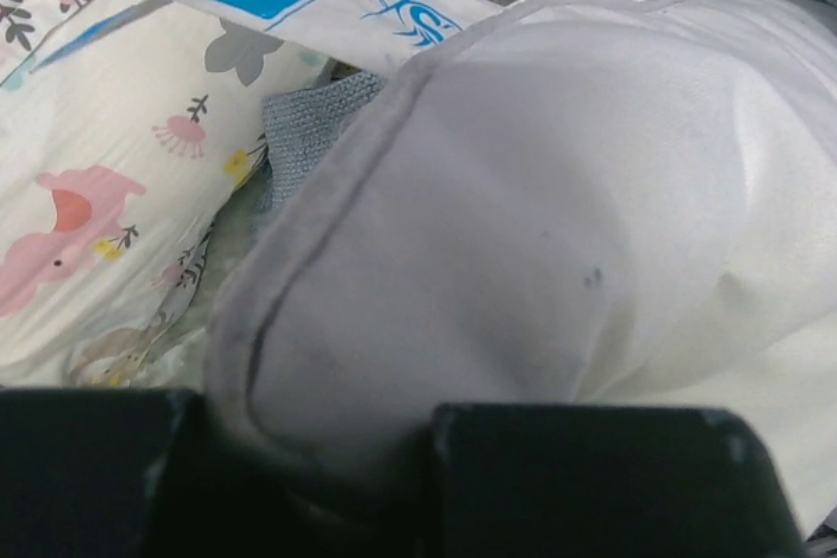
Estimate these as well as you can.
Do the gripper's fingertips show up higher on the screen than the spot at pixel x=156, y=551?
Yes.

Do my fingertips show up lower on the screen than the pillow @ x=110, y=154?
Yes.

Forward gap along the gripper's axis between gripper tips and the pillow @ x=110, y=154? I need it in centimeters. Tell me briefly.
8.6cm ahead.

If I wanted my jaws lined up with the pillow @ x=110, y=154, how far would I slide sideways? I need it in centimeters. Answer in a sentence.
It comes to 12.0cm left.

